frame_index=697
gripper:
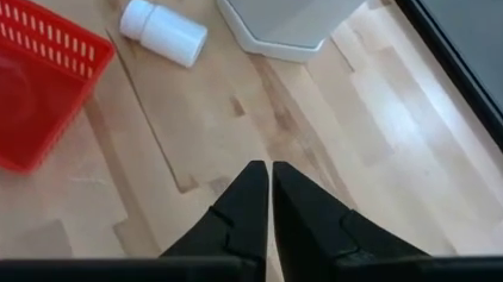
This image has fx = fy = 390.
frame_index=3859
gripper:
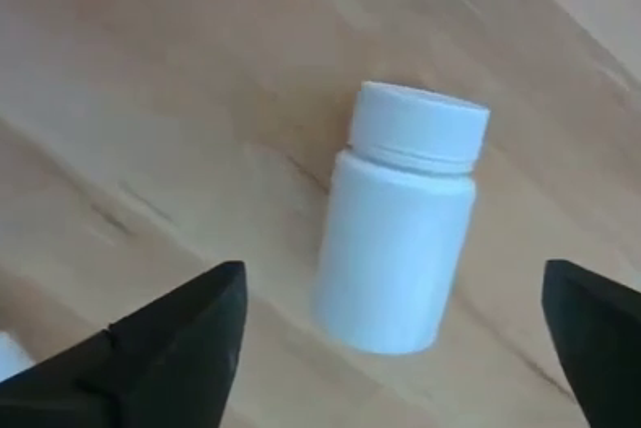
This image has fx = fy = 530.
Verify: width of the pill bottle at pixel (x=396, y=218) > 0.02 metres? Yep.
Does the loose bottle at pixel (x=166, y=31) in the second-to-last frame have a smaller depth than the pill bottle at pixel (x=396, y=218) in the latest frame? Nope.
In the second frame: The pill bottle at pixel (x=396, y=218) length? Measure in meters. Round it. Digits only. 0.07
